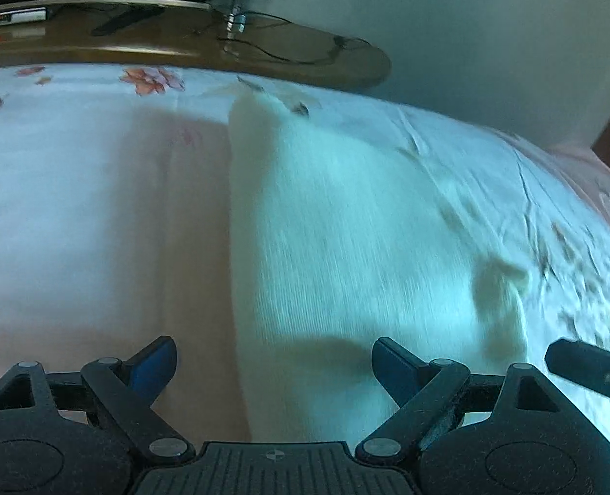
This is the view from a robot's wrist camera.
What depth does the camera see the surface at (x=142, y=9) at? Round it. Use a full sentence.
In camera coordinates, the surface at (x=142, y=9) has a depth of 62 centimetres.
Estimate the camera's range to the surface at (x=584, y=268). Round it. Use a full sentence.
The surface at (x=584, y=268) lies at roughly 35 centimetres from the camera.
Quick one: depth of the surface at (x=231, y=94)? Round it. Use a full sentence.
The camera's distance to the surface at (x=231, y=94) comes out to 33 centimetres.
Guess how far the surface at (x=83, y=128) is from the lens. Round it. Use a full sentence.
Along the camera's viewing axis, the surface at (x=83, y=128) is 23 centimetres out.
